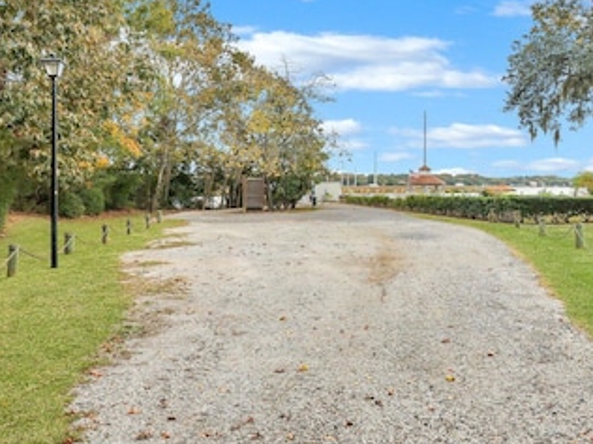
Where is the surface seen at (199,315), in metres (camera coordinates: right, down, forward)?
(-1.04, 1.05, 7.10)

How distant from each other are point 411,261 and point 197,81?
2009cm

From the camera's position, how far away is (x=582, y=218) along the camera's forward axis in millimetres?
18642

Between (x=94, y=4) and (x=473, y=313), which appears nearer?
(x=473, y=313)

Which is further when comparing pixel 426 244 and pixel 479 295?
pixel 426 244

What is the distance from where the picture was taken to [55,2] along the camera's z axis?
1150cm

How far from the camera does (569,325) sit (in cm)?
600

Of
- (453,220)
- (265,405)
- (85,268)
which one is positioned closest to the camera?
(265,405)

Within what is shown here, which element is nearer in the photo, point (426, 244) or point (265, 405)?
point (265, 405)

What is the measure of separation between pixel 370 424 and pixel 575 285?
5.12 metres

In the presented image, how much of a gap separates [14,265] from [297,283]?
4592mm

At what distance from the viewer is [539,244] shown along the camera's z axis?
1226 centimetres

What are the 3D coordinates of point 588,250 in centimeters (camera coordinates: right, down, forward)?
(601, 61, 1137)

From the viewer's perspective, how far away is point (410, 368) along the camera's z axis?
4.97m

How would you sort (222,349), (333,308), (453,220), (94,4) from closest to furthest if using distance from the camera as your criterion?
1. (222,349)
2. (333,308)
3. (94,4)
4. (453,220)

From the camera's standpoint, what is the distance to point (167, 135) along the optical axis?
90.7 ft

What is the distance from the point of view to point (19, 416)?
446cm

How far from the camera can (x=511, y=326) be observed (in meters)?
6.04

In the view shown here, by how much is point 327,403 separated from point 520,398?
140 cm

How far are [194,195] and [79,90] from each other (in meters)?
21.1

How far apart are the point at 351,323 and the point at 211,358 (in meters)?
1.65

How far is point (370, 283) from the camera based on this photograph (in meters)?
8.58

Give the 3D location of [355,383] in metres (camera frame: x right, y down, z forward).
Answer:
(0.49, 1.25, 4.70)
